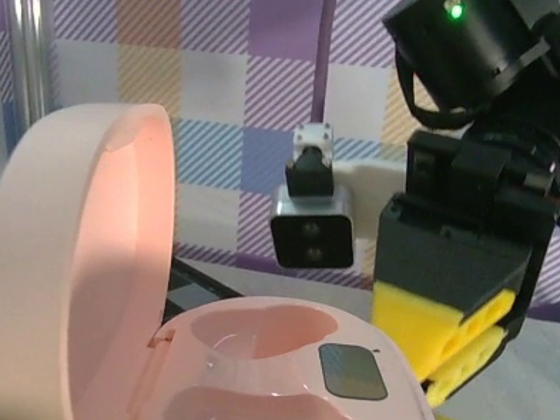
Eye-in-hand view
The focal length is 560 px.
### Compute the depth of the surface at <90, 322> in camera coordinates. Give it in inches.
3.1 in

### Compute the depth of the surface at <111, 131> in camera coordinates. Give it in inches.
2.5 in

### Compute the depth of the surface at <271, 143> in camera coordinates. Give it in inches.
28.7 in

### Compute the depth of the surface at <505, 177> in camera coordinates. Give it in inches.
8.8 in

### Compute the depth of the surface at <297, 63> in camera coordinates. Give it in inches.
27.2 in

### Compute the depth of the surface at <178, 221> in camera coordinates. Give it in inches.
31.1 in

